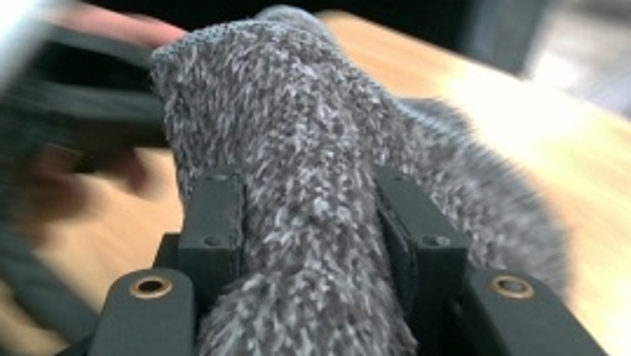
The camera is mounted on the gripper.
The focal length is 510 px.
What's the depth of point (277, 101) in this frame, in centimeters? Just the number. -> 10.3
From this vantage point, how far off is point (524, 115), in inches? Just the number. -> 20.0
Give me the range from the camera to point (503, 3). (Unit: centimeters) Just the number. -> 172.2
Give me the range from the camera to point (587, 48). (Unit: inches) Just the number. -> 97.0
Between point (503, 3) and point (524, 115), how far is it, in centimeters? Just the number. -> 137.8
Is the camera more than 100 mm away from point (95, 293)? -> yep
